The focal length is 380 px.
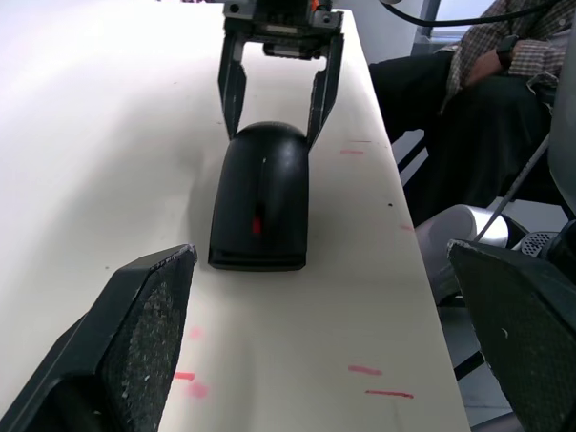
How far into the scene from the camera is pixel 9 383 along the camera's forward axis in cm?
17.7

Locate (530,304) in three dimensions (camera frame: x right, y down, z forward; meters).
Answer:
(0.045, 0.017, 0.070)

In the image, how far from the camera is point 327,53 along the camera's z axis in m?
0.255

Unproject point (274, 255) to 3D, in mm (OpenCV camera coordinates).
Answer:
(-8, 22, 212)

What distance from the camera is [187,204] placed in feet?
0.893

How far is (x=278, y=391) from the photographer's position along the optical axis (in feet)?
0.566

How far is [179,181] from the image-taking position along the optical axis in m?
0.290

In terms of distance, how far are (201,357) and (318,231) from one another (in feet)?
0.364

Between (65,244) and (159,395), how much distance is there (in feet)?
0.677

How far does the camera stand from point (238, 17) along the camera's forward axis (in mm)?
235

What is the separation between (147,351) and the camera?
69mm

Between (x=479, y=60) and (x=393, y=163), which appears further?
(x=479, y=60)

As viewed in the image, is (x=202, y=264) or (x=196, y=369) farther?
(x=202, y=264)

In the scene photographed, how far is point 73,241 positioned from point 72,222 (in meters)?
0.020

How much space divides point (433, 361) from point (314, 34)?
203mm

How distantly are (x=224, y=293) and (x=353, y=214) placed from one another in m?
0.107

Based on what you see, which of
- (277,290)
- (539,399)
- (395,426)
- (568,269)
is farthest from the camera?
(568,269)

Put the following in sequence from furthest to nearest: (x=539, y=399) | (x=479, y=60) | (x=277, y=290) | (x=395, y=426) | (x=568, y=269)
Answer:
(x=479, y=60) > (x=568, y=269) > (x=277, y=290) > (x=395, y=426) > (x=539, y=399)

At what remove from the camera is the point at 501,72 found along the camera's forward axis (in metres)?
0.910

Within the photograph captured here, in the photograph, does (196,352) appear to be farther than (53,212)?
No

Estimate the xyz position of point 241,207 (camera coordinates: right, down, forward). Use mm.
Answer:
(-27, -5, 221)

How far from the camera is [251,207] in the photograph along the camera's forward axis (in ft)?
0.720

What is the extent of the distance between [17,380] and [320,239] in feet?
0.586
